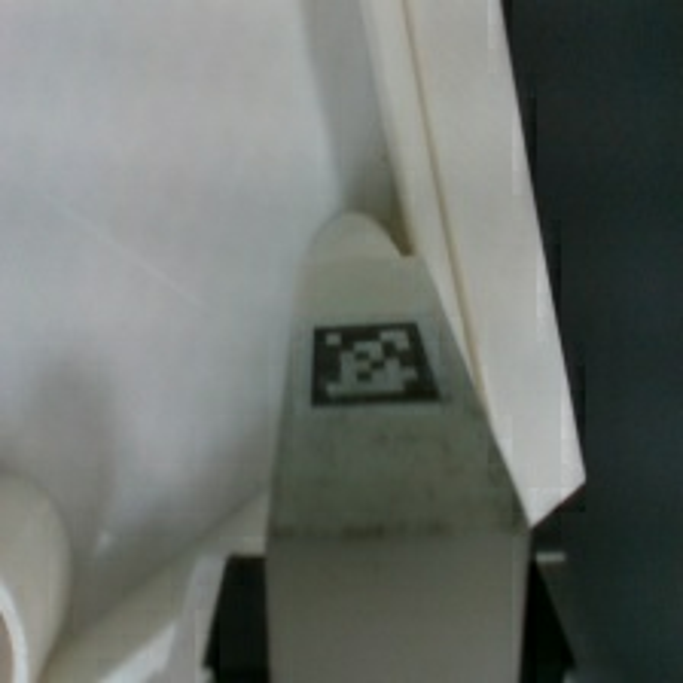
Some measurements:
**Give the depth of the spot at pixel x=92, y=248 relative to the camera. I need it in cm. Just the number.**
14.2

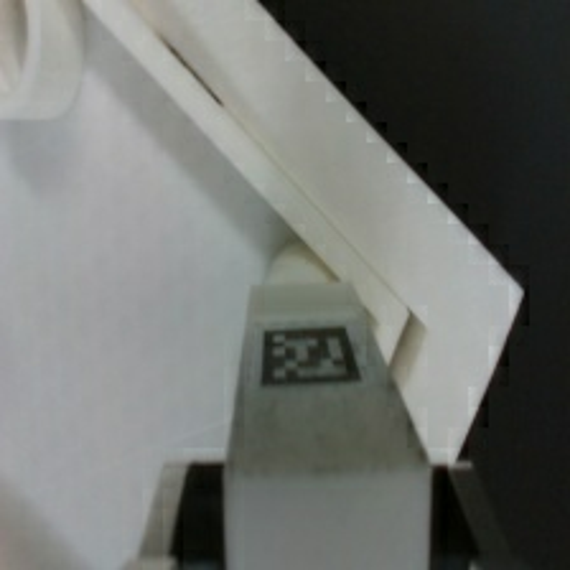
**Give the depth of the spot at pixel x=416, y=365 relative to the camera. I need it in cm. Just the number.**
12.3

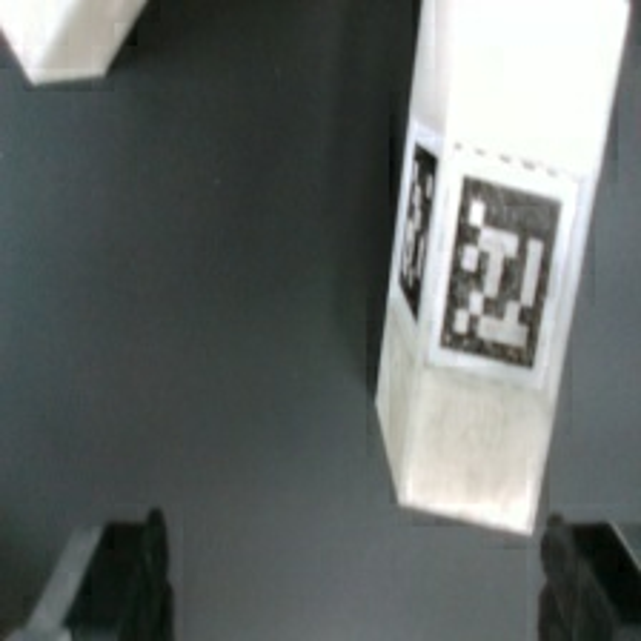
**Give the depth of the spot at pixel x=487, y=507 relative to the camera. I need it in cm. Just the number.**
9.8

